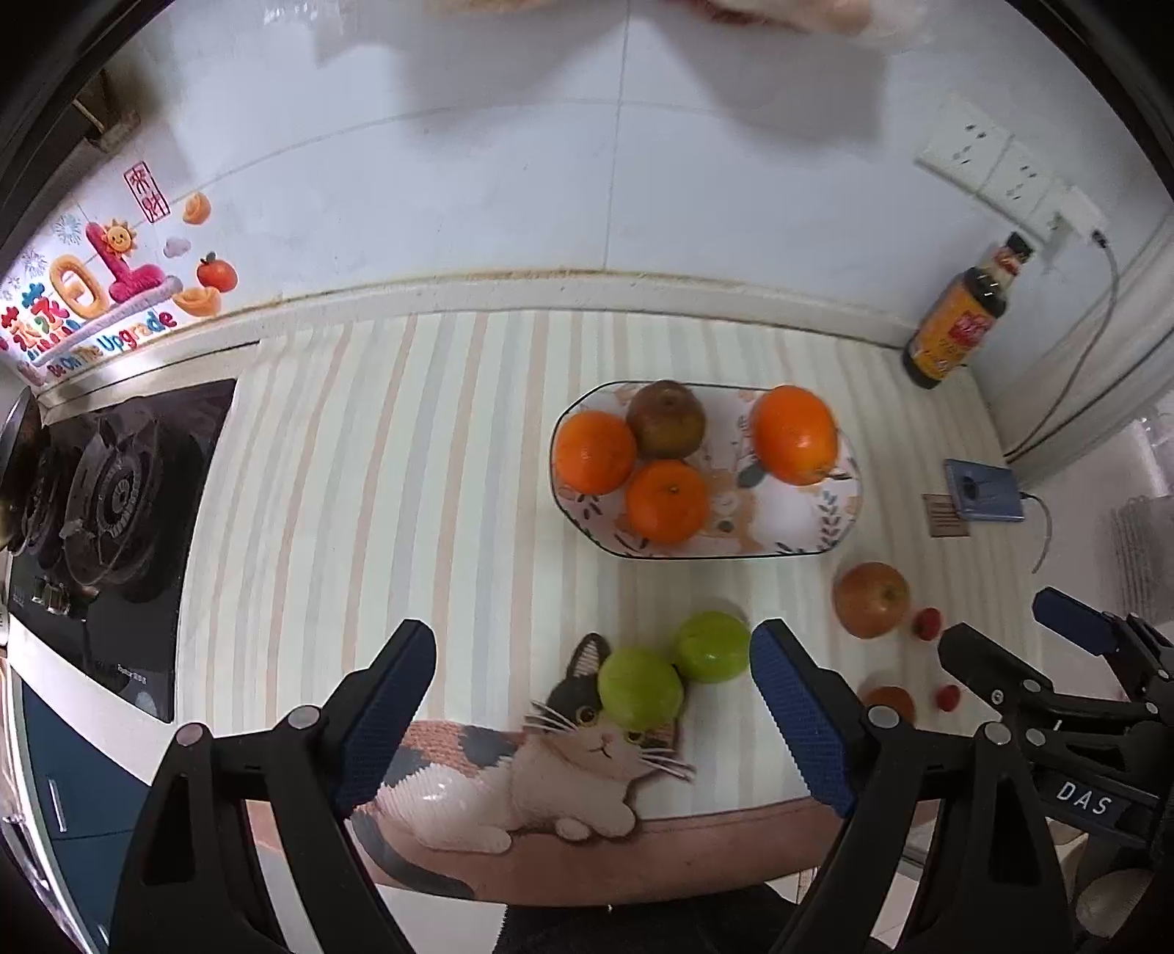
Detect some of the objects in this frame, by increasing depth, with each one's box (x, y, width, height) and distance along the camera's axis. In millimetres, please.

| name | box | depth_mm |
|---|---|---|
| green apple | [597, 647, 87, 85] | 272 |
| green apple | [676, 611, 75, 71] | 285 |
| red apple | [832, 562, 78, 77] | 294 |
| orange fruit | [626, 459, 83, 85] | 313 |
| orange fruit | [553, 409, 84, 86] | 317 |
| small red fruit | [911, 607, 32, 34] | 318 |
| orange fruit | [751, 385, 88, 101] | 319 |
| brown pear | [626, 380, 80, 79] | 330 |
| white patterned tray | [550, 381, 312, 178] | 363 |

